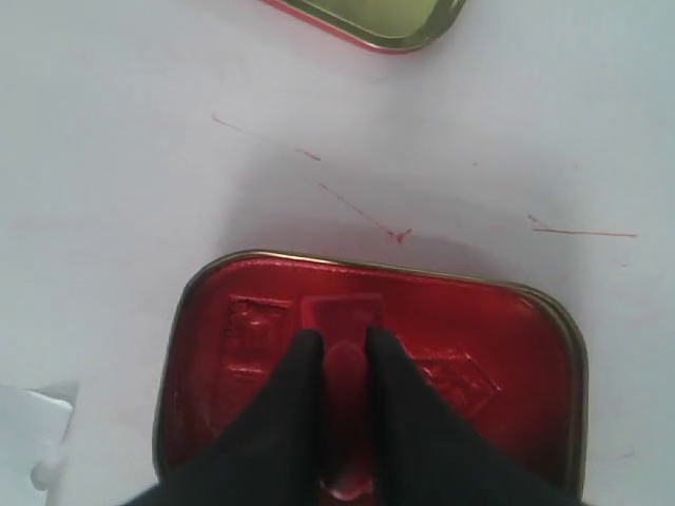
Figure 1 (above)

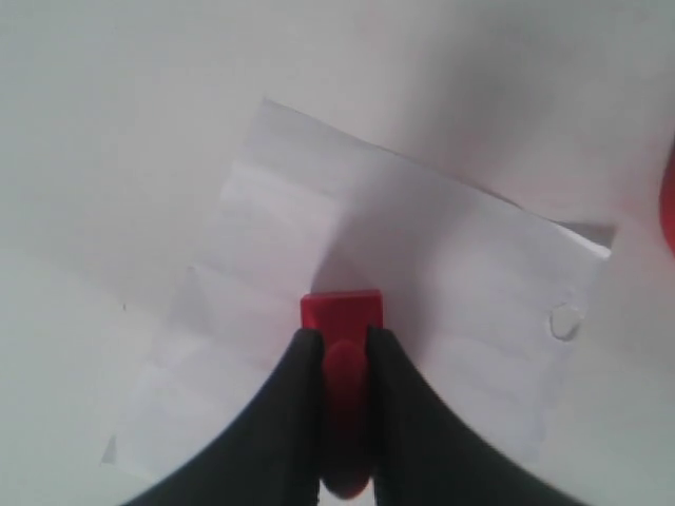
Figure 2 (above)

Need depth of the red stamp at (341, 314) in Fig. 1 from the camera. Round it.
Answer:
Approximately 12 centimetres
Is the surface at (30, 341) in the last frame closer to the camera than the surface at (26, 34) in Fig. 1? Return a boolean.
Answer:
True
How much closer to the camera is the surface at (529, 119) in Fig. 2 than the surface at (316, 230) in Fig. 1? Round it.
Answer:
4 centimetres
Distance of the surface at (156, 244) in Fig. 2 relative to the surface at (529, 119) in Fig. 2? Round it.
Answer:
Approximately 12 centimetres
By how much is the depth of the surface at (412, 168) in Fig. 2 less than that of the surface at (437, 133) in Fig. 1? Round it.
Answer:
5 centimetres
